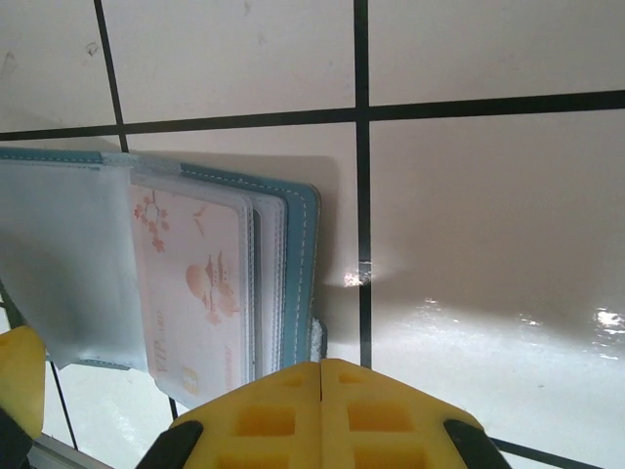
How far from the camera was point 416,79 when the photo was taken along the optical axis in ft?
0.33

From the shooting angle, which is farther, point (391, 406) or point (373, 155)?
point (373, 155)

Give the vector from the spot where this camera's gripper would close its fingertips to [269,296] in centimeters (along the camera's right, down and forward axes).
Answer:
(-1.6, -1.6, 3.2)

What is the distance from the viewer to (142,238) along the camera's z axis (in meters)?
0.14

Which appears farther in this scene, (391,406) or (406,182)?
(406,182)

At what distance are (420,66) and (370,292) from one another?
67 mm

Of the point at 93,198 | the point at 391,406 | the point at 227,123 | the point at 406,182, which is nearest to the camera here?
the point at 391,406

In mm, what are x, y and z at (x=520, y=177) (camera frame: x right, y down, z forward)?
(52, -15, 95)

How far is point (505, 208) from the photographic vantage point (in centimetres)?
9.9

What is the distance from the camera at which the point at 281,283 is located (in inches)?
4.87

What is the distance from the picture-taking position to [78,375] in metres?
0.22

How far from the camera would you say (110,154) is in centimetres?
15.3

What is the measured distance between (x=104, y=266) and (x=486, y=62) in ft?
0.52

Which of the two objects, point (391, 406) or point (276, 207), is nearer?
point (391, 406)

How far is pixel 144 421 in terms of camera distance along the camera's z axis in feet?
0.67

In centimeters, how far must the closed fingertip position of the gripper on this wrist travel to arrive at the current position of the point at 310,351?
4.0

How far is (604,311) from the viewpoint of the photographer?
9.6 cm

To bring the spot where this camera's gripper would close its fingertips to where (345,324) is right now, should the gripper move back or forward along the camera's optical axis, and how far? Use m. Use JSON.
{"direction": "forward", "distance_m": 0.038}

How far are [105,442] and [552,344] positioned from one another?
0.813 ft

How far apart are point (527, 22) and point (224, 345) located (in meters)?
0.13

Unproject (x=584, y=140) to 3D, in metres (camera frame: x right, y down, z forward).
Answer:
(0.062, -0.023, 0.088)

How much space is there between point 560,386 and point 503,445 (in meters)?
0.03

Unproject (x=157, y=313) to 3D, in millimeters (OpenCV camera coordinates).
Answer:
(-61, 29, 151)

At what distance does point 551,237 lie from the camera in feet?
0.32

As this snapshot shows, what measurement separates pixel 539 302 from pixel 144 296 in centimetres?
13.6

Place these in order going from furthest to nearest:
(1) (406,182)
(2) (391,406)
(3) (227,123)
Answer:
(3) (227,123) > (1) (406,182) > (2) (391,406)

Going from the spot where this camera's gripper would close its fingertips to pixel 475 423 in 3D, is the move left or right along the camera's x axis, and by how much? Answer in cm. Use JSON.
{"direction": "right", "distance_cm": 2.4}
